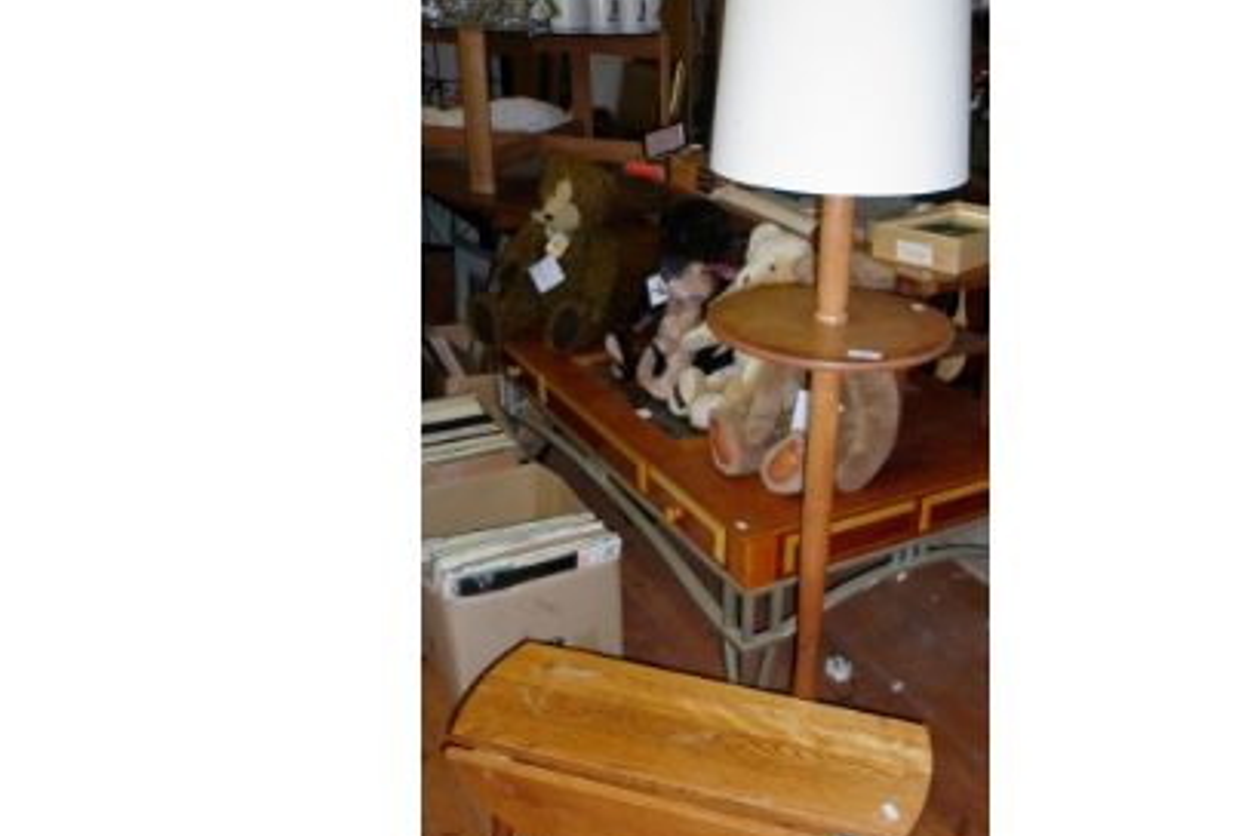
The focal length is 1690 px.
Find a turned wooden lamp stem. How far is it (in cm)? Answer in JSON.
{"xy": [825, 437], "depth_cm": 320.1}
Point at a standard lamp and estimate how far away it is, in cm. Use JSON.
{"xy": [840, 139], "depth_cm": 280.3}
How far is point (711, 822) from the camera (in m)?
2.982
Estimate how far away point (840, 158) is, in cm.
281.1
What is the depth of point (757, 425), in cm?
380.2
